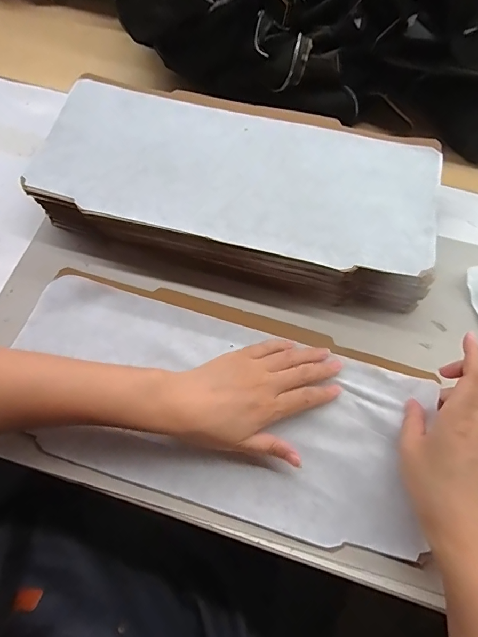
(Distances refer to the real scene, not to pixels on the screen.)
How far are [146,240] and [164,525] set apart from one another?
33.0 cm

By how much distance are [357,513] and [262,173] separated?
34.7 centimetres

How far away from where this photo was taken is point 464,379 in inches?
12.66

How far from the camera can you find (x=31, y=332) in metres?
0.41

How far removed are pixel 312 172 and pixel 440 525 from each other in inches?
13.62

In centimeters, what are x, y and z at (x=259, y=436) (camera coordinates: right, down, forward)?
(1.8, 10.4, 34.6)

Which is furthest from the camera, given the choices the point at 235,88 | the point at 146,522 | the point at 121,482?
the point at 235,88

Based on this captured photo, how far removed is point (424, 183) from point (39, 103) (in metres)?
0.50

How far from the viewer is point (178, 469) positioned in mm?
362

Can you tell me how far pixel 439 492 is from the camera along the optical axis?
0.30 m

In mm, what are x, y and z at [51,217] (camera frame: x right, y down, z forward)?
(-219, -118, 461)

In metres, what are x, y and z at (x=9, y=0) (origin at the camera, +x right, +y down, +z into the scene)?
(-0.358, -0.497, 0.615)

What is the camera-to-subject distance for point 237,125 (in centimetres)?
45.2

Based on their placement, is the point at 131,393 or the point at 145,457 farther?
the point at 145,457

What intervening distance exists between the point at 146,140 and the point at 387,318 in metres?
0.33

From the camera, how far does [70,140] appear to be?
434 mm

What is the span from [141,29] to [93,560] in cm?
63.9

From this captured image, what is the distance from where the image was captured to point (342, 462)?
368 millimetres

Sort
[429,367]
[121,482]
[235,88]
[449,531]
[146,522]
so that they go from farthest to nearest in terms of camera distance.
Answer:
[235,88] > [146,522] > [429,367] > [121,482] > [449,531]

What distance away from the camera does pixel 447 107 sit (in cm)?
48.9

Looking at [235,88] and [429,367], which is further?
[235,88]

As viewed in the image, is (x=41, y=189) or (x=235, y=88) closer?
(x=41, y=189)

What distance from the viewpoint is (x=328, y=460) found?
369 millimetres
